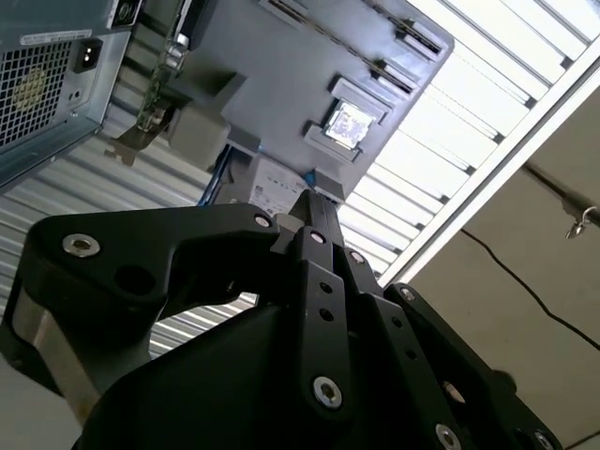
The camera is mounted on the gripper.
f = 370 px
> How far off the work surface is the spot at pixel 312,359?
~307 mm.
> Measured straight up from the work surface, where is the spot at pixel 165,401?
~318 mm.
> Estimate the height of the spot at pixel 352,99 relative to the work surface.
~15 mm.
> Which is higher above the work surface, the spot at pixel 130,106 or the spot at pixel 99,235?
The spot at pixel 99,235.
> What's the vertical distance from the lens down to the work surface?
~350 mm.
